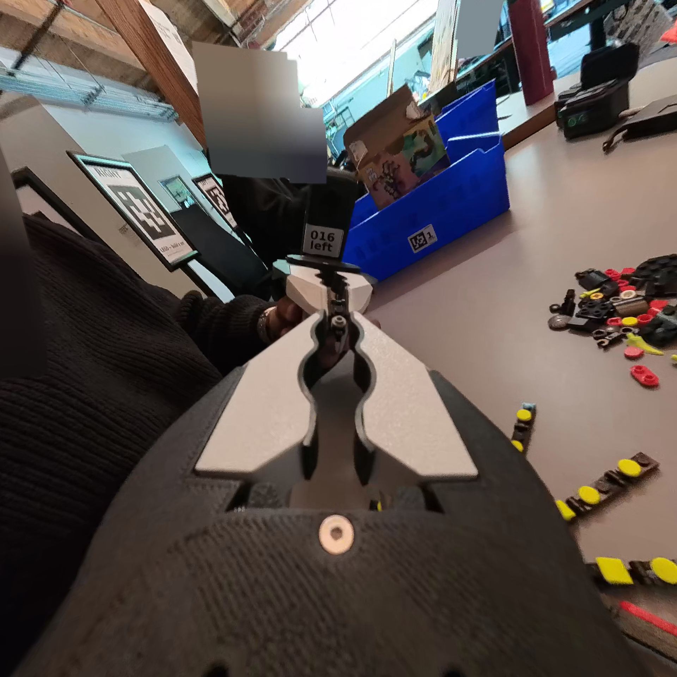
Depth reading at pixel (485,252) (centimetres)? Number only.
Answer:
37.9
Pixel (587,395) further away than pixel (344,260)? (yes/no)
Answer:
no
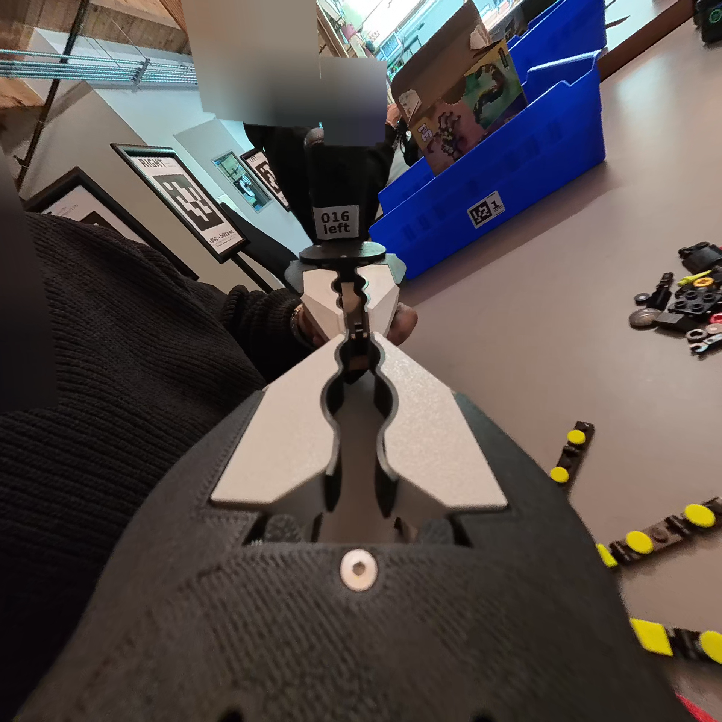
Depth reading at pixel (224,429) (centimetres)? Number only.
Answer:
8.2
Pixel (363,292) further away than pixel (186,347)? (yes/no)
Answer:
no
